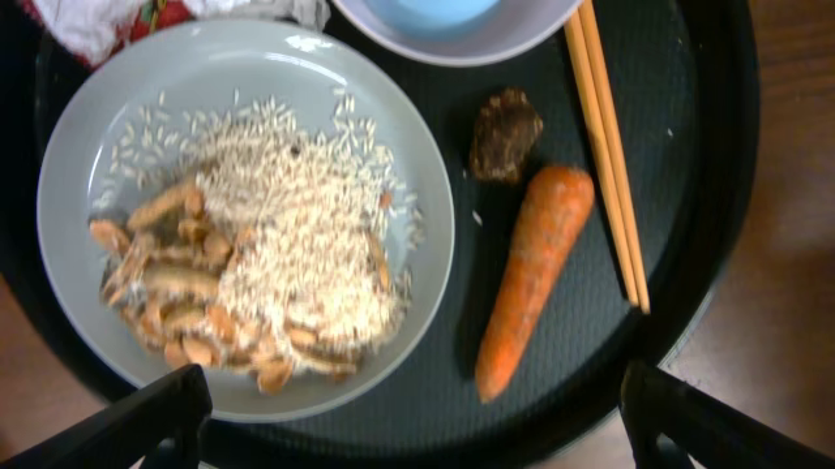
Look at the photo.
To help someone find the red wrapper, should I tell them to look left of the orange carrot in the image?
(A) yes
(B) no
A
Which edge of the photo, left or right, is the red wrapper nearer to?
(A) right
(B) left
B
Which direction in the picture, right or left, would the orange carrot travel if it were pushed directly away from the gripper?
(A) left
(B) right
B
